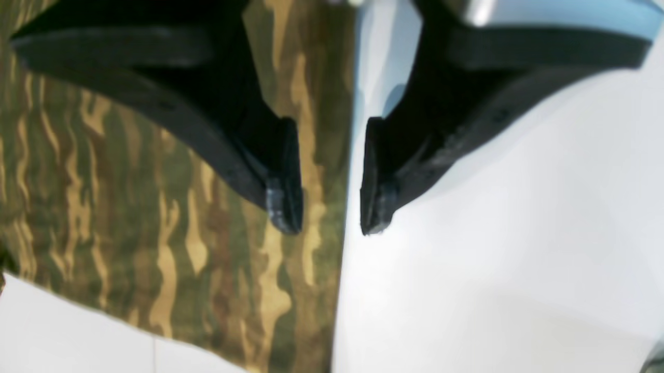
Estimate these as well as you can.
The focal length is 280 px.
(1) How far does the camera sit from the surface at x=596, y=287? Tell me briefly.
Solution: 5.5 inches from the camera.
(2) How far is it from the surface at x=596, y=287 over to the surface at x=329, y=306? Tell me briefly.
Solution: roughly 5.7 inches
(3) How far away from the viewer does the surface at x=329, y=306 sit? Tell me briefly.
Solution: Looks like 7.3 inches.
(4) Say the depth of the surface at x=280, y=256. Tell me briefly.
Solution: Looks like 7.5 inches.
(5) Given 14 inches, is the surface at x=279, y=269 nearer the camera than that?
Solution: Yes.
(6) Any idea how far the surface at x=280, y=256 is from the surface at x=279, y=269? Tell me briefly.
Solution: Around 0.3 inches, point to point.
